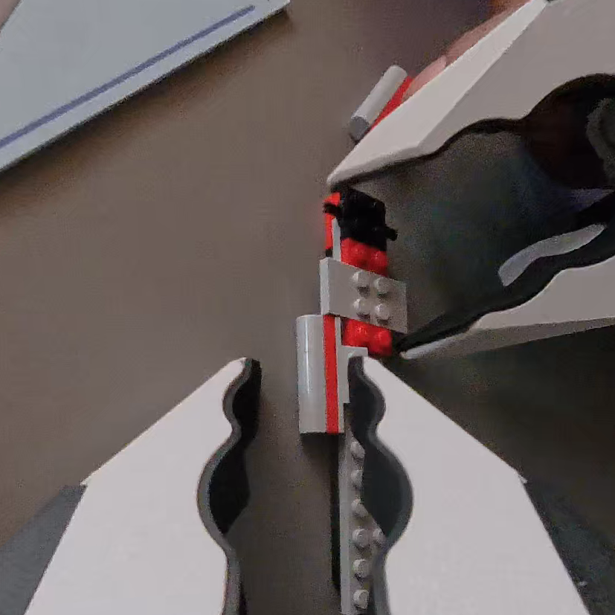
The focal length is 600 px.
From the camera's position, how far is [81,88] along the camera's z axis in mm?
147

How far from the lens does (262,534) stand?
0.142 m

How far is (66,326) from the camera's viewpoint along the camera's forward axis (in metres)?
0.128

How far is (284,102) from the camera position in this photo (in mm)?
191

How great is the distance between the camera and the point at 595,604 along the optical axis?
0.224 ft

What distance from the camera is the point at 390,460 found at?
0.097m

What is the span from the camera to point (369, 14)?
23.0 cm

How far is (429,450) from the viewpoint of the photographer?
0.322ft
